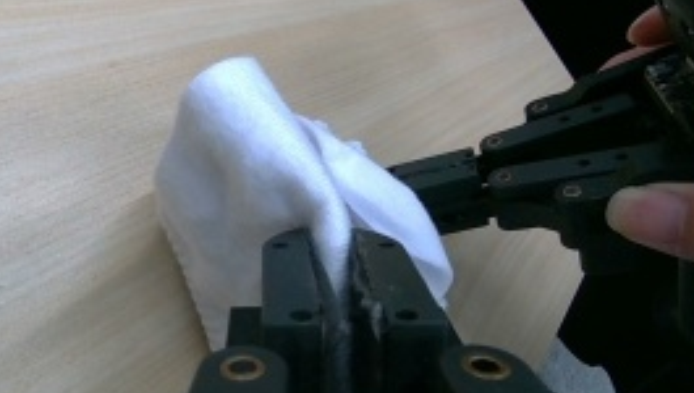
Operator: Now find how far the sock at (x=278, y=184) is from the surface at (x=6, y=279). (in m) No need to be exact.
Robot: Straight line: 0.07 m.
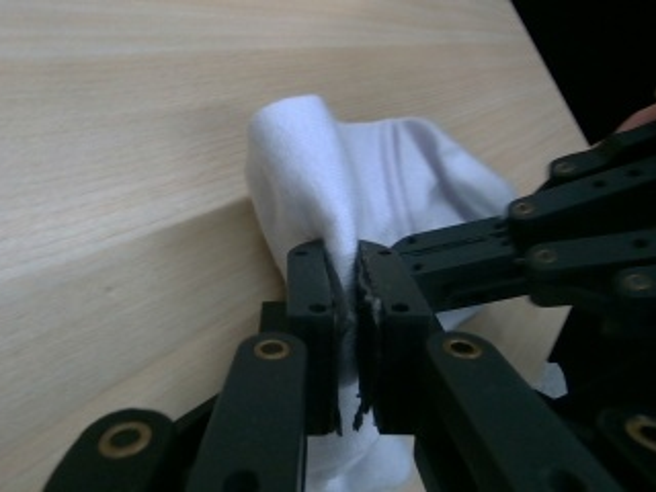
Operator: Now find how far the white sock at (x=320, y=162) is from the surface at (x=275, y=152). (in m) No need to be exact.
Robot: Straight line: 0.01 m.
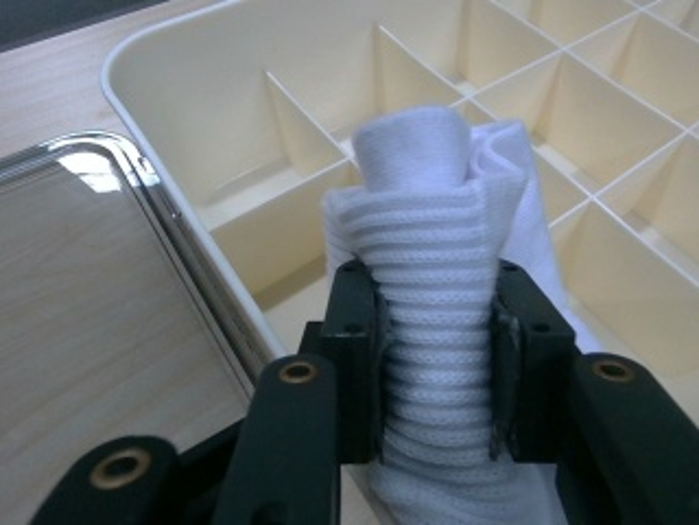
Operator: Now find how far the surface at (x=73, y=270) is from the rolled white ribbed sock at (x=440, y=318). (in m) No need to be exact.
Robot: Straight line: 0.18 m.
